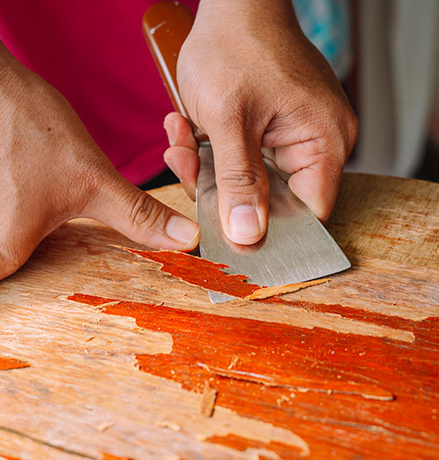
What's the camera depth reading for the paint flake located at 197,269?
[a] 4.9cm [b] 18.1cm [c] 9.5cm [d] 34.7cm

[d] 34.7cm

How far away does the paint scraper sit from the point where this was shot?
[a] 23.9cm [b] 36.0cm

[b] 36.0cm

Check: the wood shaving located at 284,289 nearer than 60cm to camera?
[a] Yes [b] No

[a] Yes

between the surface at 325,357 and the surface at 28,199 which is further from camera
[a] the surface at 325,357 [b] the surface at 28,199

[b] the surface at 28,199

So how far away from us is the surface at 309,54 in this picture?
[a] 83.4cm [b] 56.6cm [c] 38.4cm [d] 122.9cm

[c] 38.4cm

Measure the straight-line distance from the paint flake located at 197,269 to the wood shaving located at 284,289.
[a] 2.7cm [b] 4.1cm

[b] 4.1cm

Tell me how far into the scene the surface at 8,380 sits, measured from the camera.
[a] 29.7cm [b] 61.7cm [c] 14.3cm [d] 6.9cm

[a] 29.7cm

